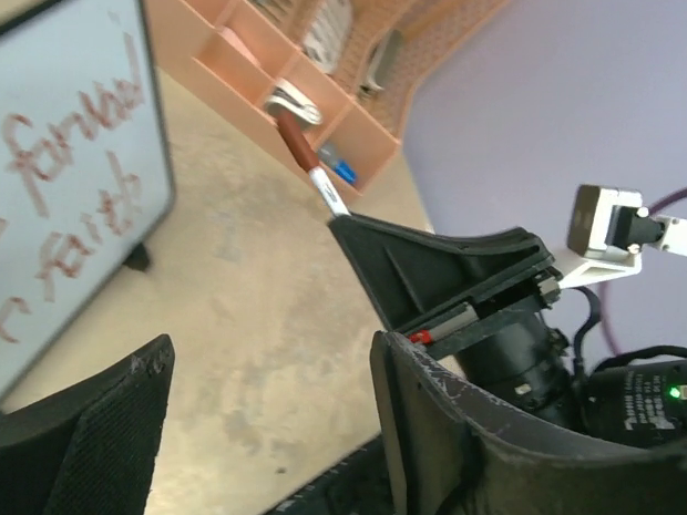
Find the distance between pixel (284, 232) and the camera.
54.1 centimetres
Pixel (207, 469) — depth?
40.9 centimetres
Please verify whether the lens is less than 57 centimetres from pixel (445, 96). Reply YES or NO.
NO
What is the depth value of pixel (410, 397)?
12.1 centimetres
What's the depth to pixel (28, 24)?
21.6 centimetres
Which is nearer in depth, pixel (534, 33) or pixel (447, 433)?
Pixel (447, 433)
